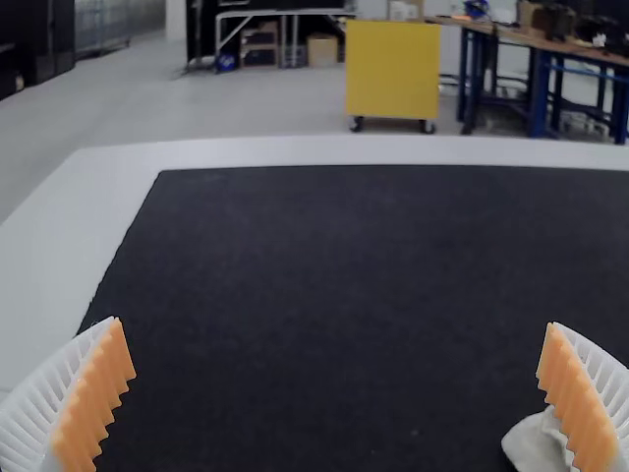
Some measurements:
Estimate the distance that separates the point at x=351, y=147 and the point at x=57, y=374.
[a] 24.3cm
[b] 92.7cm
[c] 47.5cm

b

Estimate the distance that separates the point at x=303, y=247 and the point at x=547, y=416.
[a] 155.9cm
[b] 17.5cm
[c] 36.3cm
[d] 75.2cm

c

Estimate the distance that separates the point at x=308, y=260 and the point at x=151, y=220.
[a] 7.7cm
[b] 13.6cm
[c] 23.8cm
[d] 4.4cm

c

